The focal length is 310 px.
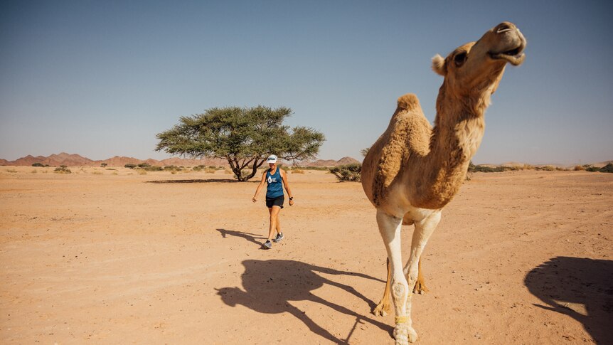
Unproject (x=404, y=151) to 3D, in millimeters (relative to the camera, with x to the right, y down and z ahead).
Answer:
(1088, -237, 3395)

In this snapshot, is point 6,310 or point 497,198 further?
point 497,198

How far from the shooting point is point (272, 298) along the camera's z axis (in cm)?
480

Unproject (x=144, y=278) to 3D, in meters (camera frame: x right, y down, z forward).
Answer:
(-2.93, 1.91, 5.50)

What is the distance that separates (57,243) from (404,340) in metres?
8.24

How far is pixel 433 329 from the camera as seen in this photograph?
3.82m

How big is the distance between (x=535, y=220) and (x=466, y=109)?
946cm

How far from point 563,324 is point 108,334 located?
5.61 metres

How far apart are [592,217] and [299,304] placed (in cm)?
1010

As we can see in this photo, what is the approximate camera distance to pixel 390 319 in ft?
13.7

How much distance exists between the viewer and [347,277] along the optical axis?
560 cm

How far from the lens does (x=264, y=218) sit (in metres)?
11.4

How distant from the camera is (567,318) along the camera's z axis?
3.90 metres

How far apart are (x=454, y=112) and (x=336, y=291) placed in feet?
12.1

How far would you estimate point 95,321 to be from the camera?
403 cm

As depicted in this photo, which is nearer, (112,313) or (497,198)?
(112,313)

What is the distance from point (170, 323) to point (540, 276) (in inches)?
232

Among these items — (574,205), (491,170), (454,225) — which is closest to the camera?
(454,225)

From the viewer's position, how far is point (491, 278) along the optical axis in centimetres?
523

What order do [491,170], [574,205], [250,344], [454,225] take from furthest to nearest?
1. [491,170]
2. [574,205]
3. [454,225]
4. [250,344]

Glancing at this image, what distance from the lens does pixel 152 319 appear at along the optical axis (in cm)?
412

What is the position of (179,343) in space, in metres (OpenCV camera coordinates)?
(-1.48, 2.00, 3.57)
